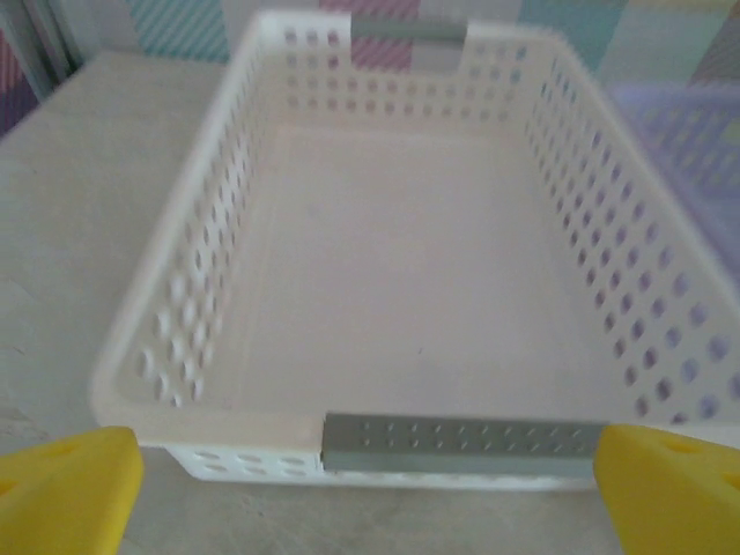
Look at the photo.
> If this photo were flipped top to bottom, which half would the part of the purple basket at [687, 126] appear in, right or left?
right
> Which half of the picture would contain the part of the purple basket at [687, 126], left or right, after a flip that keeps the left and right edges where they are?
right
